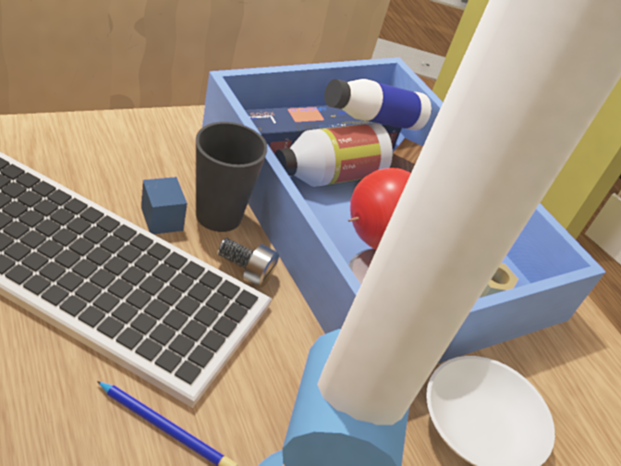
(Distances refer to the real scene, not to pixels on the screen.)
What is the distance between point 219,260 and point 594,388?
37.8 cm

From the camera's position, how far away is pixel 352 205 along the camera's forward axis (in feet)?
2.148

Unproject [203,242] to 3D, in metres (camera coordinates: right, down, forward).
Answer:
(-0.105, 0.010, 0.684)

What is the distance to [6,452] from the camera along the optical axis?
49.3 centimetres

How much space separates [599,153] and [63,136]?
1.357m

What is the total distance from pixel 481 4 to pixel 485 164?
1918mm

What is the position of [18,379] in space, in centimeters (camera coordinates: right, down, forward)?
(-22.7, 11.4, 53.5)

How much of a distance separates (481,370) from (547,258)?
163mm

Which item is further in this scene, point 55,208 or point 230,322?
point 55,208

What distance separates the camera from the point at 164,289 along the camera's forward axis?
608 mm

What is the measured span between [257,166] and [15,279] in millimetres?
232

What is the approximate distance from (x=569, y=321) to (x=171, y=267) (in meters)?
0.409

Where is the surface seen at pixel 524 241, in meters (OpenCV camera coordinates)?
(0.227, 0.009, 0.742)

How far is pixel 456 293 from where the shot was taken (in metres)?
0.292

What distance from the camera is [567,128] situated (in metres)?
0.236

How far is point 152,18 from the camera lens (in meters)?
0.919

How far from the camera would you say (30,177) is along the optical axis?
0.670m

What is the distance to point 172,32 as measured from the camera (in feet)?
3.104

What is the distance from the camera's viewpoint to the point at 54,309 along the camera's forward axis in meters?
0.572
